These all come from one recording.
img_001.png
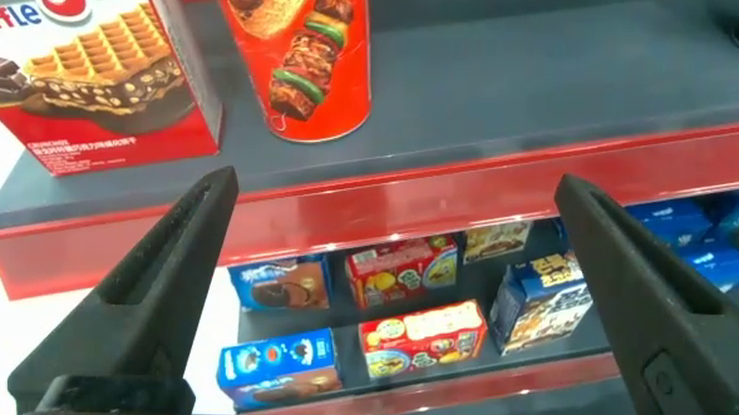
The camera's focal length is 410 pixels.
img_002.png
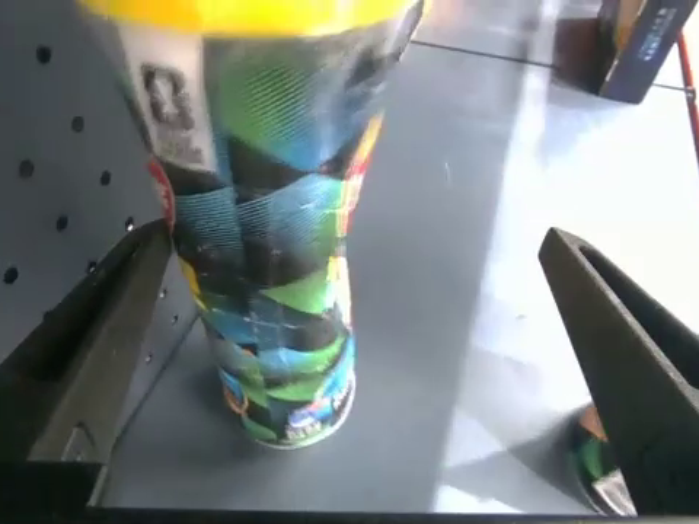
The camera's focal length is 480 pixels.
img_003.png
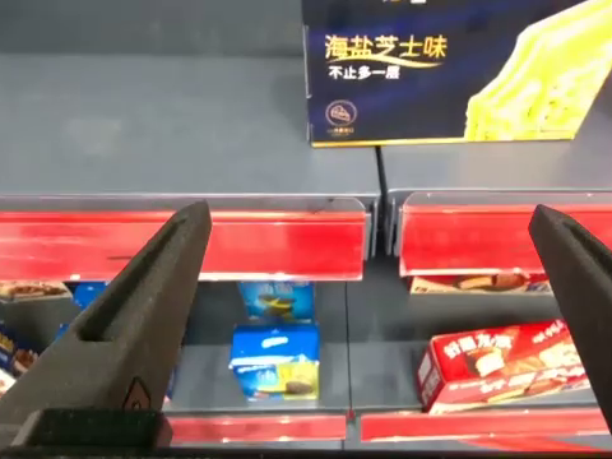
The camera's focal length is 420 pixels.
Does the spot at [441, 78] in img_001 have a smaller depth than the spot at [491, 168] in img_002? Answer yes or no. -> yes
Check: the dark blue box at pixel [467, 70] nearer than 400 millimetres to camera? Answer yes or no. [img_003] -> yes
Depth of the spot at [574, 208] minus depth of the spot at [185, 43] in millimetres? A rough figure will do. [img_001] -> -82 millimetres
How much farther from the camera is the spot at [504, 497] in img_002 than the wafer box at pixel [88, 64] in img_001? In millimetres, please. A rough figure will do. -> 40 millimetres
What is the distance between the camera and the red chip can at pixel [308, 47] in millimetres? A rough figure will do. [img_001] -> 193 millimetres
